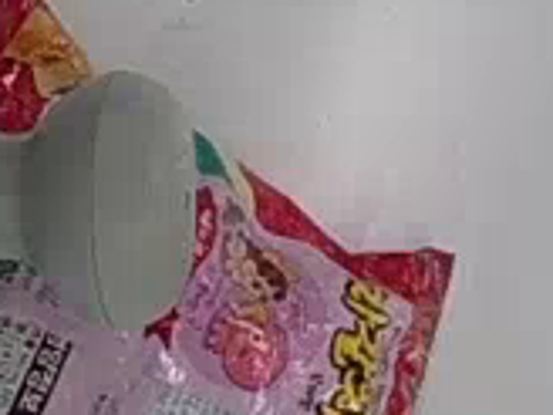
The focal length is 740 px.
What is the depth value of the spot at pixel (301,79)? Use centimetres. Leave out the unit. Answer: 35.4
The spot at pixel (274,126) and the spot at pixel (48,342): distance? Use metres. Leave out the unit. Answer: 0.156
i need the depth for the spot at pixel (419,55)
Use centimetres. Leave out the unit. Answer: 40.4
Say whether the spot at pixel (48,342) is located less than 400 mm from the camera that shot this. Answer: yes
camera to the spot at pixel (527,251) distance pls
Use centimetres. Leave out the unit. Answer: 44.2
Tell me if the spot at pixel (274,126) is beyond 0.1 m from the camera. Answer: yes
